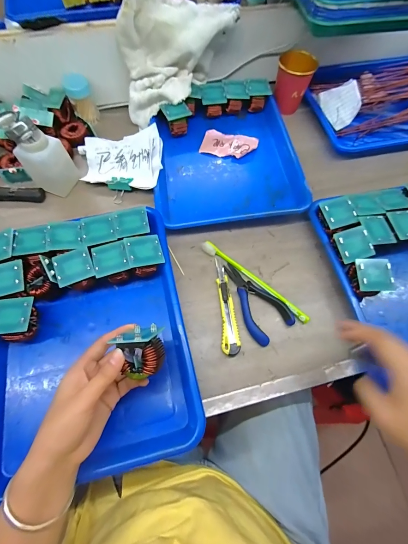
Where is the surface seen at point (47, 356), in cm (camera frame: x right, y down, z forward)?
(-21.1, 11.4, 35.1)

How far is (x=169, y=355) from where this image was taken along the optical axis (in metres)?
0.348

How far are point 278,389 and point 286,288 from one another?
141 mm

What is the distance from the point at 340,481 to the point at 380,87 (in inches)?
52.64

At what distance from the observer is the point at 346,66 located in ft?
2.034

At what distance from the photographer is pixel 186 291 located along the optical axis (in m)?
0.387

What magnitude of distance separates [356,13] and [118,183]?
1.523 feet

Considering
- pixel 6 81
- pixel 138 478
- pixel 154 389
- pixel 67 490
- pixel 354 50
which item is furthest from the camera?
pixel 354 50

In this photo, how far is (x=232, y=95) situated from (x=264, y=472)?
644 millimetres

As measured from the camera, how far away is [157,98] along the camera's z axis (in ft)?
1.571

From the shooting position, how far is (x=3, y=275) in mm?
341

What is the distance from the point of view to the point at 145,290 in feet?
1.255

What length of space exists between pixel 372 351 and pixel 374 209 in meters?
0.245

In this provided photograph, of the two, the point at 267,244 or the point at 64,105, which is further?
the point at 64,105

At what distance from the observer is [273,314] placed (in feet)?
1.230

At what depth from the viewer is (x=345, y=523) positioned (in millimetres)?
998

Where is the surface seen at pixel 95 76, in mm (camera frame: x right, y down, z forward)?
(-229, -410, 546)

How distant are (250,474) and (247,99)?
0.646 metres

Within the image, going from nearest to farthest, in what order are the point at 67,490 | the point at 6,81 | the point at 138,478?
the point at 67,490 < the point at 138,478 < the point at 6,81

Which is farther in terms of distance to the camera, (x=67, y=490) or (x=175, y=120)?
(x=175, y=120)

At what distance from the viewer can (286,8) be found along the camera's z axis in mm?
474

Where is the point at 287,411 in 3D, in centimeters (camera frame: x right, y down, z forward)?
(12.9, 21.5, 40.0)

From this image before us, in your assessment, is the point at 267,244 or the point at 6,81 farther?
the point at 6,81
